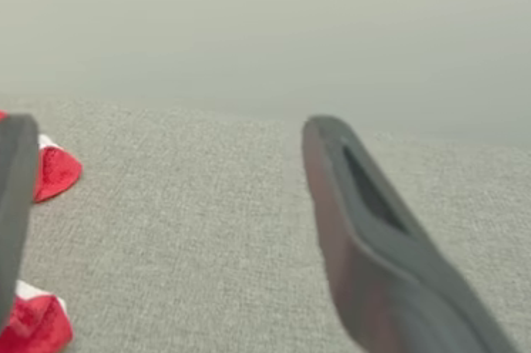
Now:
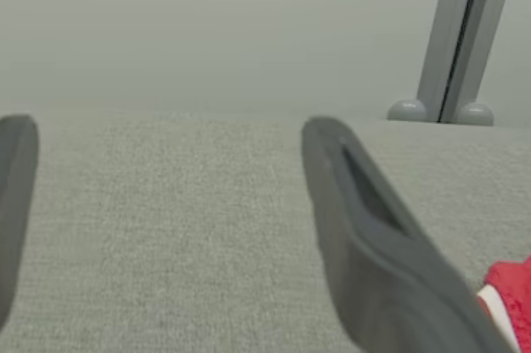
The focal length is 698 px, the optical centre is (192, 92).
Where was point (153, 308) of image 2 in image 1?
hidden
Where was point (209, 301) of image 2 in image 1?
hidden
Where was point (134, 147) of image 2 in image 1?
hidden
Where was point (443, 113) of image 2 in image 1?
out of view
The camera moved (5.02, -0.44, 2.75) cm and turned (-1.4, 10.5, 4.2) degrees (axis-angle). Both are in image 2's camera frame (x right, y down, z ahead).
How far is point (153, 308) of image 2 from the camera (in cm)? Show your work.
Match in image 1: hidden, so can't triangulate
Depth ≈ 27.0 cm
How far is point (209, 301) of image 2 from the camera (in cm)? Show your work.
Match in image 1: hidden, so can't triangulate
Depth ≈ 27.5 cm
